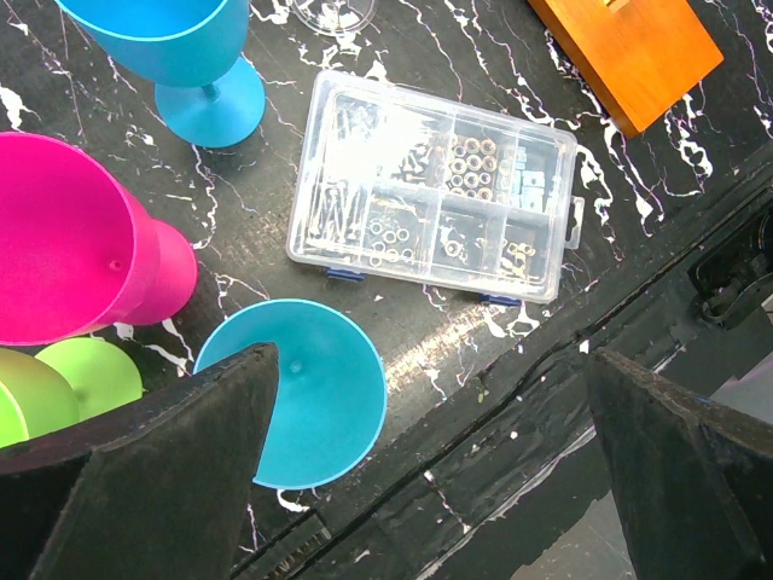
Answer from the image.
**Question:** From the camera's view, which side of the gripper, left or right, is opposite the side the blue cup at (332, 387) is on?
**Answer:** right

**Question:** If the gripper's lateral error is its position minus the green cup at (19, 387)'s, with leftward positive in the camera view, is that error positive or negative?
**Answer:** negative

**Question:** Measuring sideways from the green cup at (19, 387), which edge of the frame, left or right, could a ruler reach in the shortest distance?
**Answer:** left

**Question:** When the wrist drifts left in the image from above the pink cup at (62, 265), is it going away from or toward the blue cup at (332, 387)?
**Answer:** away from

